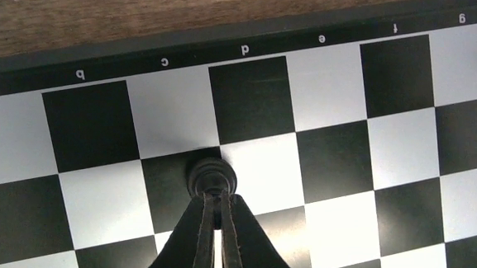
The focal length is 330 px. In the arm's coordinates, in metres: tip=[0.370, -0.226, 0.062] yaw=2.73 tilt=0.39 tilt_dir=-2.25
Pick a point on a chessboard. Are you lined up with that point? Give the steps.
Chessboard: at (347, 138)
Spot straight below the gripper: (209, 182)
Error right in the image ≈ 0.058 m
Error up in the image ≈ 0.014 m
Image right, in the arm's axes = (cos(yaw), sin(yaw)) = (cos(2.73), sin(2.73)) = (-0.916, 0.400)
Image up, in the arm's axes = (-sin(yaw), cos(yaw)) = (-0.400, -0.916)
Move = error right × image right + error up × image up = 0.058 × (-0.916, 0.400) + 0.014 × (-0.400, -0.916) = (-0.059, 0.010) m
New position = tip + move = (0.370, -0.226) + (-0.059, 0.010) = (0.311, -0.216) m
Distance to move = √((-0.059)² + 0.010²) = 0.060 m
Lined up (within 0.02 m)? 0.060 ≥ 0.02, so no
